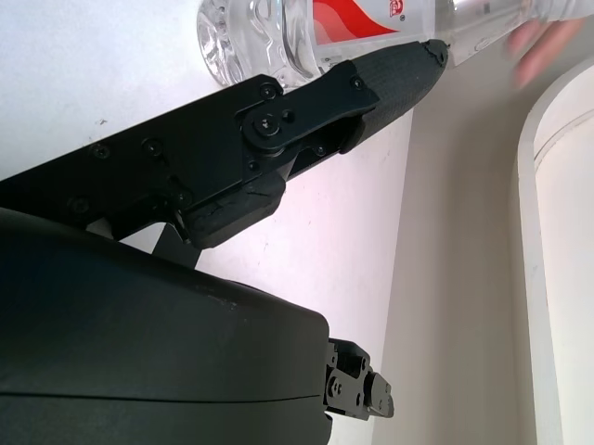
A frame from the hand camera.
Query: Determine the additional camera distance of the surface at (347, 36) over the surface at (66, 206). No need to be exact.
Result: 9 centimetres
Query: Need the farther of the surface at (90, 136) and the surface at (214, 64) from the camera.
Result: the surface at (214, 64)
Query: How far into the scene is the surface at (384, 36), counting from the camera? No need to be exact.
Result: 15 centimetres
